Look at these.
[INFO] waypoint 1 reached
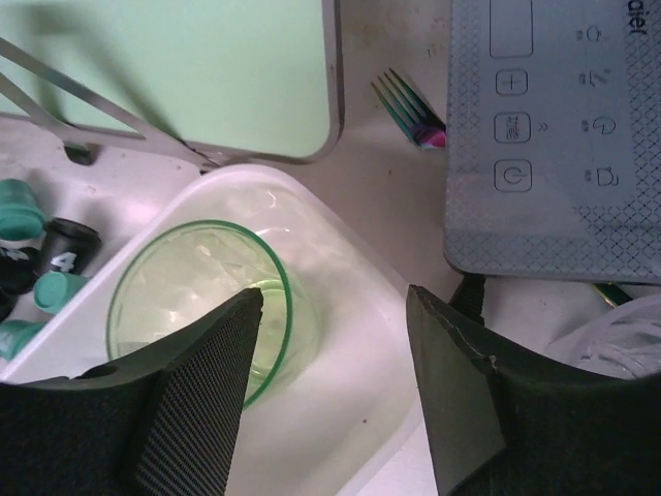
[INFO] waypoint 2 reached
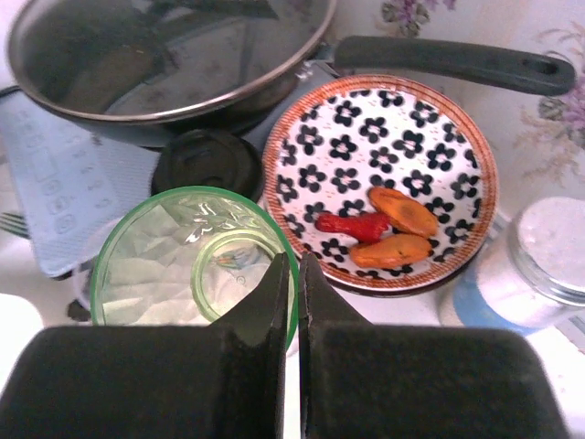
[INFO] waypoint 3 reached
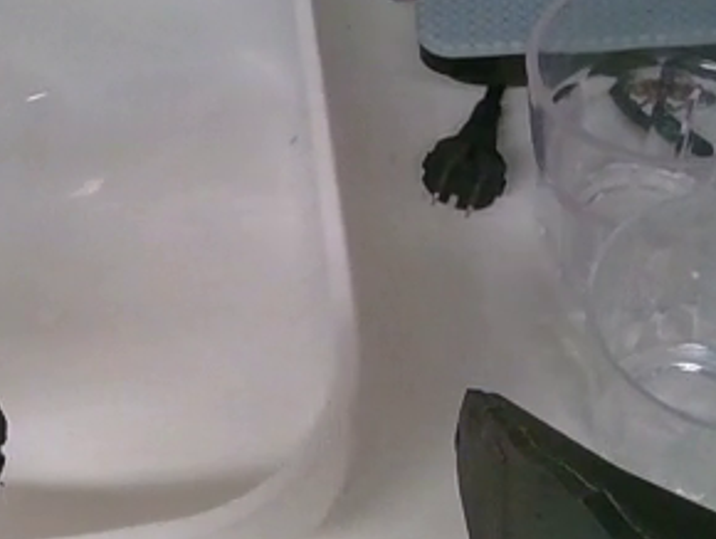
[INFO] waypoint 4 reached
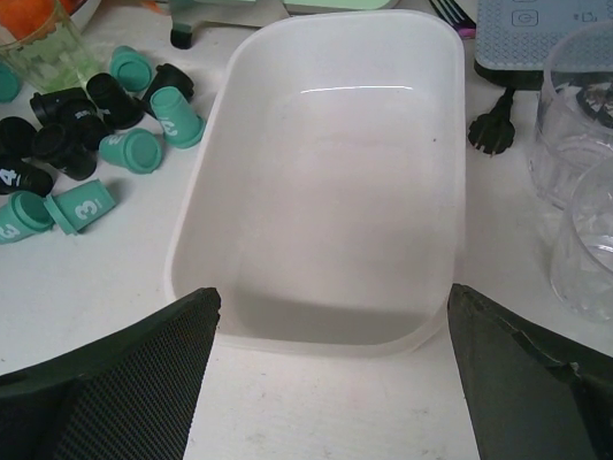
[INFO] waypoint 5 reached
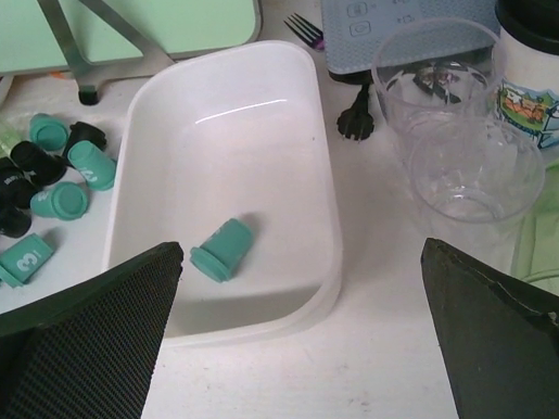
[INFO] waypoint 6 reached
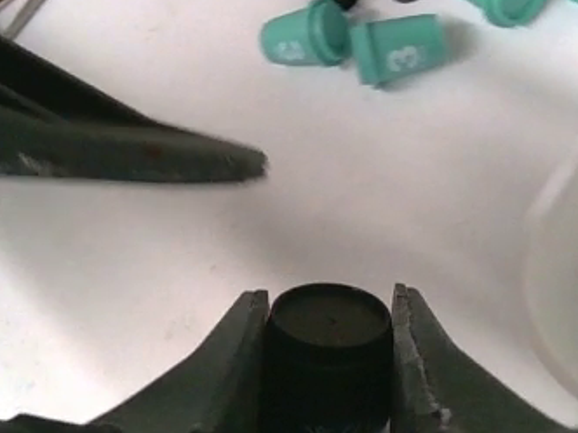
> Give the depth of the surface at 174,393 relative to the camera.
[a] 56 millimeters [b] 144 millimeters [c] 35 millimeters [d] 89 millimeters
[d]
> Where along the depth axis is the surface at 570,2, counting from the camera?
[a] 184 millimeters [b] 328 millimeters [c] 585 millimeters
[b]
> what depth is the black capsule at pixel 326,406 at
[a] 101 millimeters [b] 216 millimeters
[a]
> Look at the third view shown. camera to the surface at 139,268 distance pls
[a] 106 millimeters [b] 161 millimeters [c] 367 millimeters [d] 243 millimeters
[c]
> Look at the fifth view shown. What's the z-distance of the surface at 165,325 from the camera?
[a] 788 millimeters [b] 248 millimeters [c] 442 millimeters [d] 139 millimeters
[d]
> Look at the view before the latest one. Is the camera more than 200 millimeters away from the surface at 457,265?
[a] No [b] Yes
[a]
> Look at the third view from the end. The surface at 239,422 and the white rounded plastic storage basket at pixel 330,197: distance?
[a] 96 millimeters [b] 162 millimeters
[b]
